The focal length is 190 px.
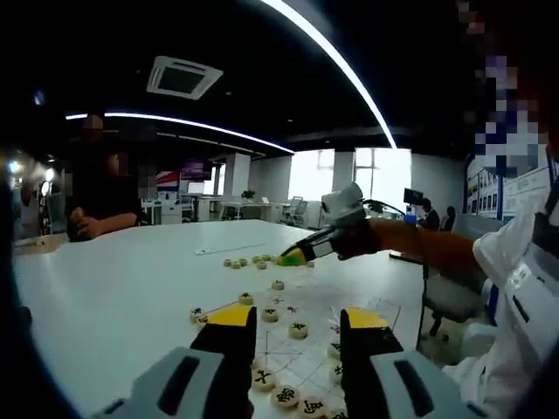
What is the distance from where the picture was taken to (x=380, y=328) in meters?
0.08

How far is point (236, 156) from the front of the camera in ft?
20.09

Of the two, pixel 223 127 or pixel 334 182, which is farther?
pixel 334 182

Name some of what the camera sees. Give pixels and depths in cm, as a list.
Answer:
- chessboard (307, 364): 17.0 cm

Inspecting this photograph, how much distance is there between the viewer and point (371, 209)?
310.9cm

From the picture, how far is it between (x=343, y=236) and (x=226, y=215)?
4.62 m

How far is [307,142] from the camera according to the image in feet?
17.37

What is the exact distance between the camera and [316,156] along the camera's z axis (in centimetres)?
546.4

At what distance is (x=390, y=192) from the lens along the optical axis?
13.621ft

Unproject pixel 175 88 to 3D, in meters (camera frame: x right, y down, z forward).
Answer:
(-1.664, -1.942, 1.674)

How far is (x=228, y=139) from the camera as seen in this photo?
16.562ft

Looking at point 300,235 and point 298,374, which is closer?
point 298,374

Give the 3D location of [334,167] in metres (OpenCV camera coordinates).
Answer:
(1.233, -1.687, 5.124)

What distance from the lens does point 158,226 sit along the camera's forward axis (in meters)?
0.82

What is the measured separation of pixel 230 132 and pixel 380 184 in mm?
4046

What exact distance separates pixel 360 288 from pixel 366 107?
3543 millimetres

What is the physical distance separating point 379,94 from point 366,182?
104.34 inches

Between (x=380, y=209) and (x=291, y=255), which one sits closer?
(x=291, y=255)
